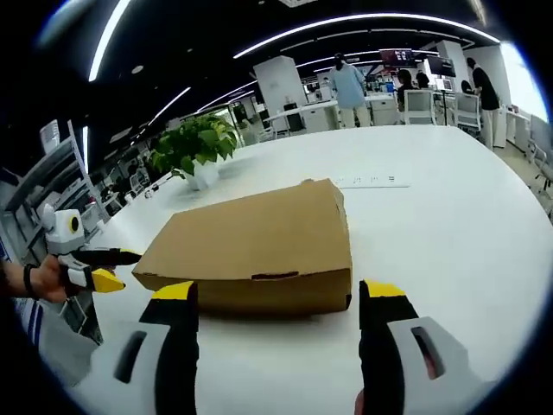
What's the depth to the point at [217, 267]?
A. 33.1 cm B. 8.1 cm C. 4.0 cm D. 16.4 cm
D
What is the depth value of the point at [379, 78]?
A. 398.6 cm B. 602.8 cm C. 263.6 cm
A
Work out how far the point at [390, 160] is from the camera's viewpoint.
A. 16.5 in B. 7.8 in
A
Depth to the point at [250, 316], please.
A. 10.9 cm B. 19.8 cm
B
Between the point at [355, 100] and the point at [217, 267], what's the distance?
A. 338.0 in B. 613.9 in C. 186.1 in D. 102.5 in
D
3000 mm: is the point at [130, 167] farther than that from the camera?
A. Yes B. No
A
